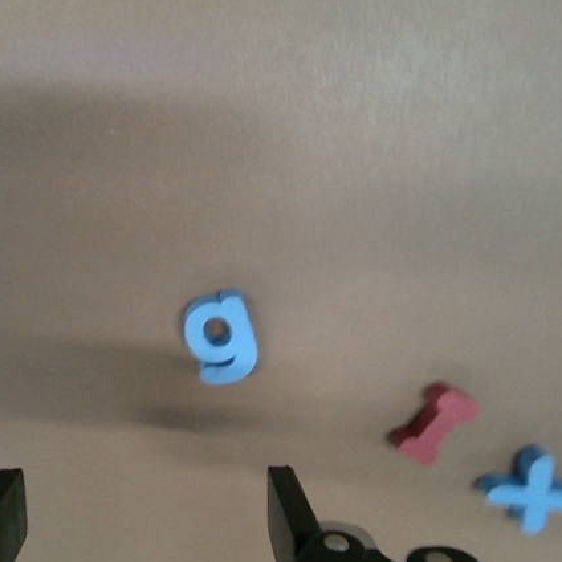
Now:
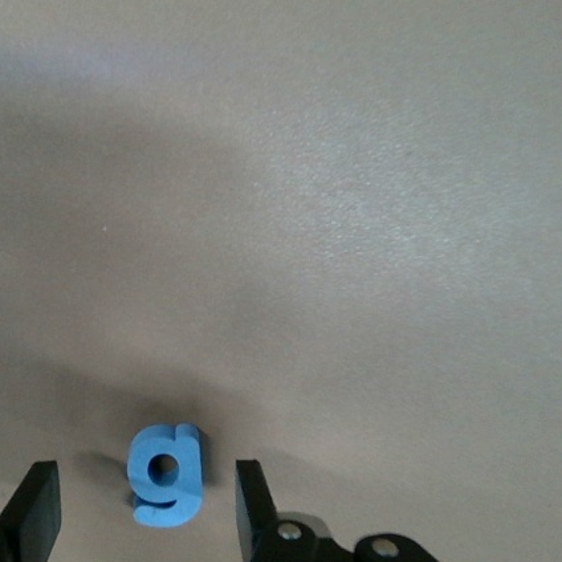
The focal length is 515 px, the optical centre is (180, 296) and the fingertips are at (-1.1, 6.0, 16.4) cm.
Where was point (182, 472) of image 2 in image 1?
[235, 330]
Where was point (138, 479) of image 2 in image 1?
[197, 344]
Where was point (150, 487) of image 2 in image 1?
[209, 349]
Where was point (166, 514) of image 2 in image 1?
[228, 371]
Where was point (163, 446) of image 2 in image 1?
[212, 310]
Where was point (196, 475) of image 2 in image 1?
[248, 328]
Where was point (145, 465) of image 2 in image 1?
[200, 331]
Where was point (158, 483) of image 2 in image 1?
[215, 344]
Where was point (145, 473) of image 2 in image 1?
[202, 338]
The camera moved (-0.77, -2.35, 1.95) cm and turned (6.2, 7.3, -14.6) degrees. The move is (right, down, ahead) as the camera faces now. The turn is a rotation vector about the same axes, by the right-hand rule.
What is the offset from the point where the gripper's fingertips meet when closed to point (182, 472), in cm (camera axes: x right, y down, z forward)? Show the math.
Match in image 1: (235, 330)
Lens distortion: small
With the camera's turn undone = (235, 330) rotated by (-6.2, -7.3, 14.6) degrees = (153, 390)
Shift in y = 390 - 472 = -82 px
Pixels from centre = 390 - 296 = 94 px
Depth = (focal length * move down - pixels from centre * move ahead) / shift = (515 * (-2.35) - 94 * 1.95) / (-82) = (-1210.25 - 183.3) / (-82) = -1393.55 / (-82) = 17.0 cm
Right of the camera = (x - centre x) * depth / focal length = (182 - 180) * 17.0 / 515 = 0.1 cm
Down from the camera = (y - centre y) * depth / focal length = (472 - 296) * 17.0 / 515 = 5.8 cm
Offset = (right, down, depth) - fingertips = (0.1, 5.8, 17.0) - (-1.1, 6.0, 16.4) = (1.2, -0.2, 0.6) cm
Is that point where the fingertips would close? maybe
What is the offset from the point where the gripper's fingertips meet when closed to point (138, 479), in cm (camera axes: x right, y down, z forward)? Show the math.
Match in image 1: (197, 344)
Lens distortion: small
With the camera's turn undone = (197, 344) rotated by (-6.2, -7.3, 14.6) degrees = (111, 395)
Shift in y = 395 - 479 = -84 px
Pixels from centre = 395 - 296 = 99 px
Depth = (focal length * move down - pixels from centre * move ahead) / shift = (515 * (-2.35) - 99 * 1.95) / (-84) = (-1210.25 - 193.05) / (-84) = -1403.3 / (-84) = 16.7 cm
Right of the camera = (x - centre x) * depth / focal length = (138 - 180) * 16.7 / 515 = -1.4 cm
Down from the camera = (y - centre y) * depth / focal length = (479 - 296) * 16.7 / 515 = 5.9 cm
Offset = (right, down, depth) - fingertips = (-1.4, 5.9, 16.7) - (-1.1, 6.0, 16.4) = (-0.3, -0.1, 0.3) cm
Is that point where the fingertips would close? yes
